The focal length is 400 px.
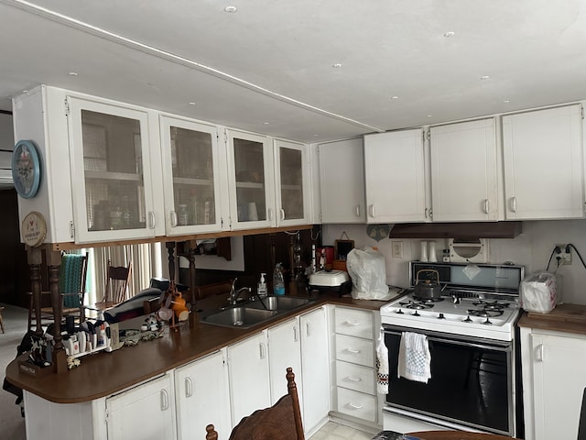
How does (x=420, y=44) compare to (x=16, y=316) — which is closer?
(x=420, y=44)

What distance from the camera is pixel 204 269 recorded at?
458 cm

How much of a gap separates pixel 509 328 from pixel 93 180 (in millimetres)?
2433

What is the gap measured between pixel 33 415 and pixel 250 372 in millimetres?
1100

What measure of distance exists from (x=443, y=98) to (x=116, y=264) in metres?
5.83

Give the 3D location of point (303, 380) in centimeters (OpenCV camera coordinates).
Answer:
(7, 114, 284)

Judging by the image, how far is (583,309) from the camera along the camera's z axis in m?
2.56

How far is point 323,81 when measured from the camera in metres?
1.92

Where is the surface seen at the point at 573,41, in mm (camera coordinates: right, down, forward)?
(1082, -687, 1550)

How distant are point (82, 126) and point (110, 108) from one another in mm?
189

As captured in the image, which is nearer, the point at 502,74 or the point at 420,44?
the point at 420,44

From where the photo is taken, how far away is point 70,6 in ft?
3.85

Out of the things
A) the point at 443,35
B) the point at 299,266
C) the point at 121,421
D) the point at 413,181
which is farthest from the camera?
the point at 299,266

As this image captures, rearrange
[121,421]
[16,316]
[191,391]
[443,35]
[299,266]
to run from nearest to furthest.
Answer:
1. [443,35]
2. [121,421]
3. [191,391]
4. [299,266]
5. [16,316]

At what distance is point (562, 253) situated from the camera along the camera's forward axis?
278 centimetres

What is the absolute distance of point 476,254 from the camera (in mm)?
3051

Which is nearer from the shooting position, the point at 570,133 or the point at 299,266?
the point at 570,133

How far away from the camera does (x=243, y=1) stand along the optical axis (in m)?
1.18

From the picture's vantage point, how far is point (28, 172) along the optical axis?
1.86m

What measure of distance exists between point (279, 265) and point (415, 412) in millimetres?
1466

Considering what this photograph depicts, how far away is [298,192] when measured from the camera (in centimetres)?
343

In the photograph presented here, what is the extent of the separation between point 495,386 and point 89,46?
2708 millimetres

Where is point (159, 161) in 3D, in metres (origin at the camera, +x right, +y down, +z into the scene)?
(-0.76, -0.33, 2.28)
